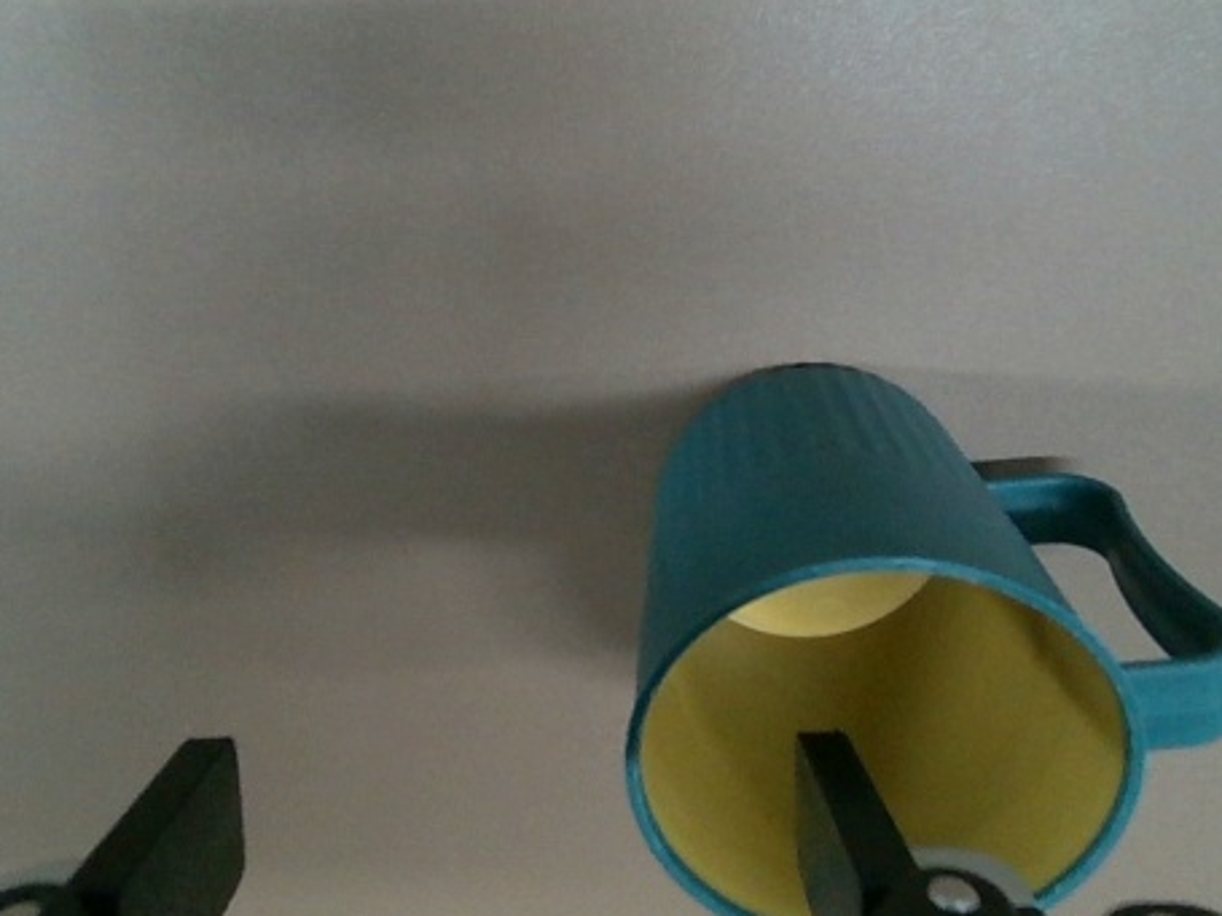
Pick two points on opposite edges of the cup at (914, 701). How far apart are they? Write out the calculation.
Real span: about 8.8 cm
Edge pixels: (651, 576), (1131, 804)
Span in pixels = sqrt((1131 - 651)^2 + (804 - 576)^2) = 531 px
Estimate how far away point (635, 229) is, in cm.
23.8
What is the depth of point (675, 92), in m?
0.227
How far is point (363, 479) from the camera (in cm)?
26.5
